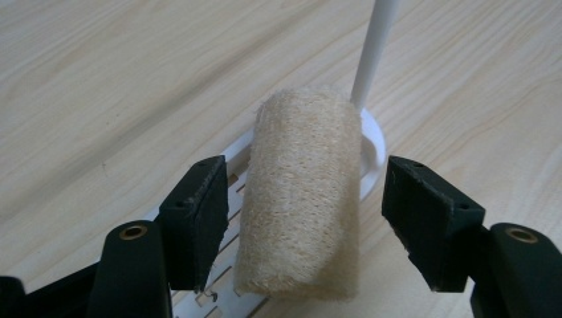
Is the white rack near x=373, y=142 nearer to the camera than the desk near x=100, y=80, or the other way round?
white rack
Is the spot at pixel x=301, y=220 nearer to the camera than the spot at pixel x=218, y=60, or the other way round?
spot at pixel x=301, y=220
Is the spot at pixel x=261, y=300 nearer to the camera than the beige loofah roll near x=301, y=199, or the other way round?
beige loofah roll near x=301, y=199
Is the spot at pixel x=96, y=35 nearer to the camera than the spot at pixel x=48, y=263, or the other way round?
spot at pixel x=48, y=263
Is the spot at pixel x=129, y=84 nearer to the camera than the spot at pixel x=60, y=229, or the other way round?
spot at pixel x=60, y=229
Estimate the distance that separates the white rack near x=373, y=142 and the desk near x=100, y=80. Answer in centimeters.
18
